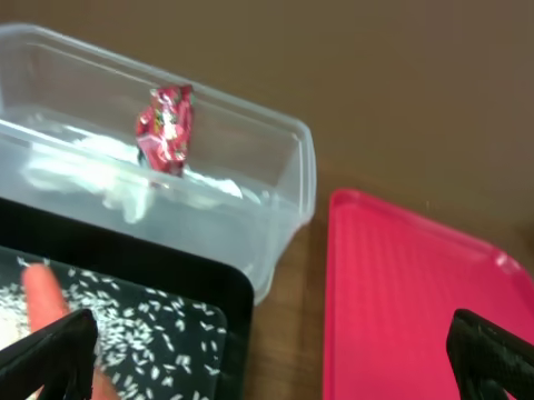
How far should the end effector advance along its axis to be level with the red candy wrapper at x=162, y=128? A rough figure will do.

Around 295 mm to go.

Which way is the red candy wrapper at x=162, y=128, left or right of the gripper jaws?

Left, that's it.

